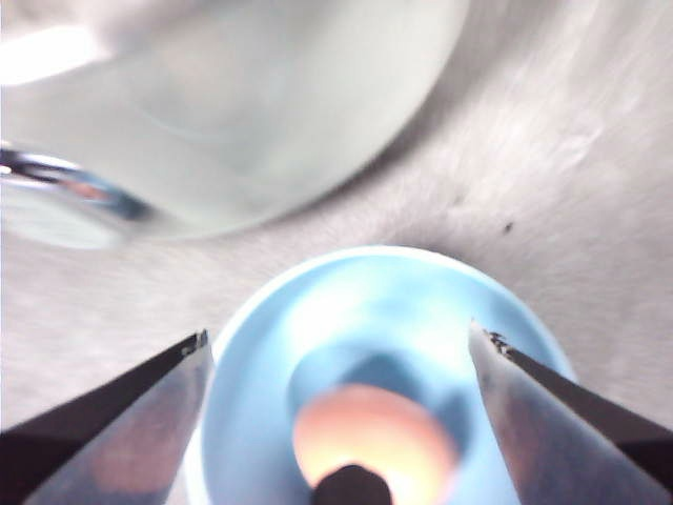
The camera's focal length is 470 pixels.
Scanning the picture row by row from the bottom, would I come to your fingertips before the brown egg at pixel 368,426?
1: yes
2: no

2

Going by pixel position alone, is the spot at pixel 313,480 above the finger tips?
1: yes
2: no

2

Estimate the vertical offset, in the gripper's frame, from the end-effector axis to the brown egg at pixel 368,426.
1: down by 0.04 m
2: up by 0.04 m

1

